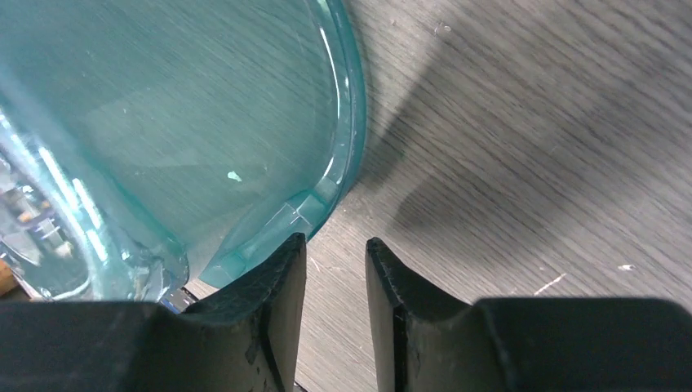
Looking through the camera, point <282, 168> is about 165mm away.
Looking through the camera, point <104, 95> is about 206mm away.
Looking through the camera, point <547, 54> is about 89mm away.
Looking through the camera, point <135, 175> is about 245mm away.
